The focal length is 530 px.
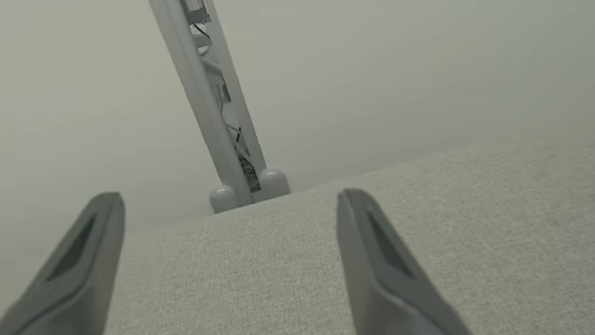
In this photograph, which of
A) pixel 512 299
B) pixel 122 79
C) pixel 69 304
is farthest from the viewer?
pixel 122 79

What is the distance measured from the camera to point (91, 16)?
62.6 cm

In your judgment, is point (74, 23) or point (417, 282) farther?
point (74, 23)

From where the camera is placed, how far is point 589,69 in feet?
2.411

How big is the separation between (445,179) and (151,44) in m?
0.412

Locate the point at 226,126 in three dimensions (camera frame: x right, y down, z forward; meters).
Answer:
(-0.100, -0.058, 0.729)

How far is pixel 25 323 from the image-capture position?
0.070m

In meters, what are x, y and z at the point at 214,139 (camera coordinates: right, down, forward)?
(-0.117, -0.040, 0.729)

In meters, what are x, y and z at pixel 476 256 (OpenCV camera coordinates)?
(0.106, 0.053, 0.336)

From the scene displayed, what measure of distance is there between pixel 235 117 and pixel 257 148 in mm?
57

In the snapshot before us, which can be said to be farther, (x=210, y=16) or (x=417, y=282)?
(x=210, y=16)

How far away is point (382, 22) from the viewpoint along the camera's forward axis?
2.221 feet

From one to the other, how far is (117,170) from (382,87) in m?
0.382

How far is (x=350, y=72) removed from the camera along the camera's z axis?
2.310 ft

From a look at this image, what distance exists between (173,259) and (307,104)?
36.4 centimetres

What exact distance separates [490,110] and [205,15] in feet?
1.318

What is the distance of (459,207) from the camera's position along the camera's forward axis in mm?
384

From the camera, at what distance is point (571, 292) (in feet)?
0.974

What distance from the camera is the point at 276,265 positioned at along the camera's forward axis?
1.218 ft

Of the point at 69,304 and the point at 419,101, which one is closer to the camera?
the point at 69,304

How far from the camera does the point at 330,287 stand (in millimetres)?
336

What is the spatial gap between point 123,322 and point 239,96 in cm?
41.3

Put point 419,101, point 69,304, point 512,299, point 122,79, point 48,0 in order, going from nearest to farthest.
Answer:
point 69,304 → point 512,299 → point 48,0 → point 122,79 → point 419,101
